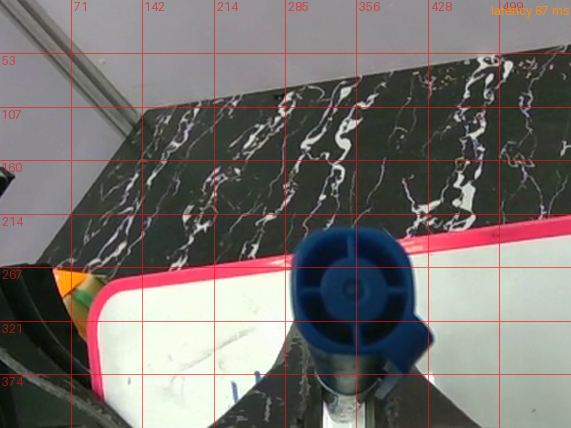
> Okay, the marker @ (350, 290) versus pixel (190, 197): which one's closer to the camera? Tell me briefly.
That's the marker @ (350, 290).
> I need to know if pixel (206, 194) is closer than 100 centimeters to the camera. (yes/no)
Yes.
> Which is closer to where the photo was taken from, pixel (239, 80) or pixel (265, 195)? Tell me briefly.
It's pixel (265, 195).
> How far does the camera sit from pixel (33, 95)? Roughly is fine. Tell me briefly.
Roughly 79 centimeters from the viewpoint.
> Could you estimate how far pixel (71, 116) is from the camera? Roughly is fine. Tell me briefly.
82 centimeters.
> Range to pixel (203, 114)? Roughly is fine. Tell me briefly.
78 centimeters or so.
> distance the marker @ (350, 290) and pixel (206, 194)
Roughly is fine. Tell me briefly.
~60 centimeters
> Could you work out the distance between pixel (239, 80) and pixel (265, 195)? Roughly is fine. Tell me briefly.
I'd say 21 centimeters.
